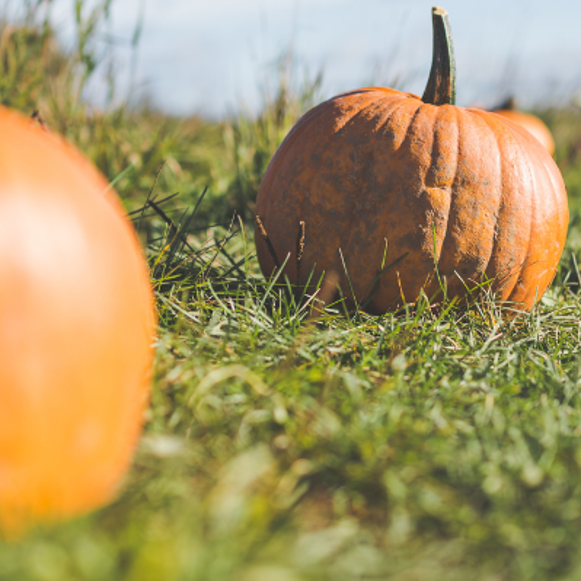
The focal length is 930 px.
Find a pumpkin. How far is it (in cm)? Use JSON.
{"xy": [412, 200], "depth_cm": 83.8}
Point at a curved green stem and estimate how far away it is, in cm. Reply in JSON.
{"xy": [440, 63], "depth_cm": 93.7}
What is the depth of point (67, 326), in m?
0.499
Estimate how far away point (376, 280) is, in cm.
84.3
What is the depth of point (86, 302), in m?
0.507
